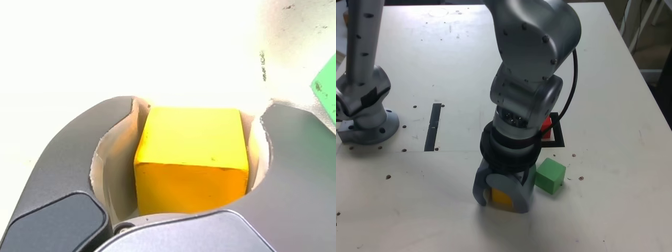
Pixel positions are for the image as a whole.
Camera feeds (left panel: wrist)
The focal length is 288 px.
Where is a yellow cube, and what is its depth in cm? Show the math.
Location: (192, 150)
Endpoints: (134, 161), (247, 156)
Size in pixels = sqrt((247 - 134)^2 + (161 - 156)^2) = 113 px
Real size ≈ 4.0 cm
Depth = focal length * real size / size in pixels = 288 * 4.0 / 113 = 10.2 cm
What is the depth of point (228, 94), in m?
0.125
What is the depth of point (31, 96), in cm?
14.7
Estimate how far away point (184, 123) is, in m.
0.119
